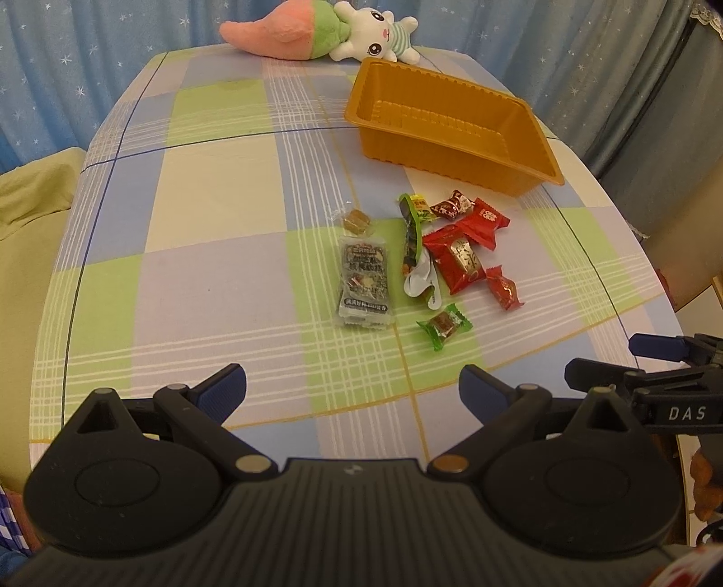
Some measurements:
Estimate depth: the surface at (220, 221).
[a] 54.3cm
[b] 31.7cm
b

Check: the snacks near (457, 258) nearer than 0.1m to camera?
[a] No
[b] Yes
a

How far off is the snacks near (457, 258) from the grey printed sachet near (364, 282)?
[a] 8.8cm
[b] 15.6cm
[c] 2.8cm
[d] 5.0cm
a

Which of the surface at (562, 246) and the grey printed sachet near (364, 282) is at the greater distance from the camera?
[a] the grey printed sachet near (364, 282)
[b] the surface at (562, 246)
b

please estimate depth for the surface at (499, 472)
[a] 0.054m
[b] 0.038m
a

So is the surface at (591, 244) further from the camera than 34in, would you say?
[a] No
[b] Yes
a

